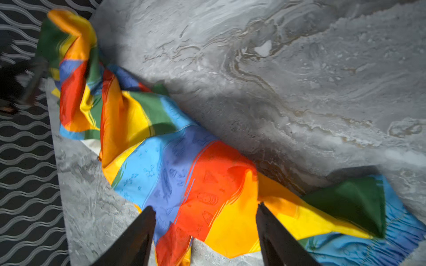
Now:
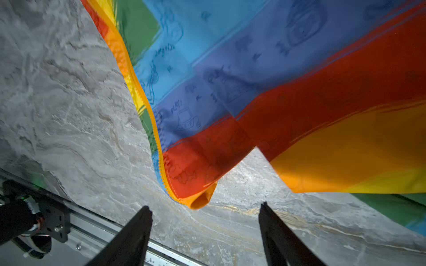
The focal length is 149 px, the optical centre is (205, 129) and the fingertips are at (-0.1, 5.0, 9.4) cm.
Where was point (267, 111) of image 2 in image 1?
[189, 212]
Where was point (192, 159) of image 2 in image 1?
[164, 250]
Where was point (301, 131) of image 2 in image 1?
[210, 219]
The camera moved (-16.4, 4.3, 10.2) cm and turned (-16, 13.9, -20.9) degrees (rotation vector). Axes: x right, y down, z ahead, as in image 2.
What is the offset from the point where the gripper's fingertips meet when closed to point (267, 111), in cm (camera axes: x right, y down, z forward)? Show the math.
In image 1: (189, 212)
Lens distortion: small
Without the rotation = (189, 212) rotated by (16, -13.9, 20.9) degrees = (134, 152)
Shift in x = 134 - 267 = -133 px
Pixels from centre = 134 - 205 = -71 px
Depth = (focal length * move right - pixels from centre * move ahead) / shift = (149 * (-16.4) - (-71) * 10.2) / (-133) = (-2443.6 - (-724.2)) / (-133) = -1719.4 / (-133) = 12.9 cm
Right of the camera: about 5.3 cm
Down from the camera: about -1.4 cm
From the fingertips = (right, down, depth) - fingertips = (5.3, -1.4, 12.9) - (-0.1, 5.0, 9.4) = (5.4, -6.4, 3.5) cm
Between the fingers? no
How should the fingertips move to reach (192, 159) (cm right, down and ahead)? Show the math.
In image 1: (164, 250)
Lens distortion: small
Without the rotation = (164, 250) rotated by (16, -13.9, 20.9) degrees = (98, 177)
Shift in x = 98 - 192 = -94 px
Pixels from centre = 98 - 205 = -107 px
Depth = (focal length * move right - pixels from centre * move ahead) / shift = (149 * (-16.4) - (-107) * 10.2) / (-94) = (-2443.6 - (-1091.4)) / (-94) = -1352.2 / (-94) = 14.4 cm
Right of the camera: about -1.3 cm
Down from the camera: about 2.7 cm
From the fingertips = (right, down, depth) - fingertips = (-1.3, 2.7, 14.4) - (-0.1, 5.0, 9.4) = (-1.2, -2.3, 5.0) cm
Between the fingers? no
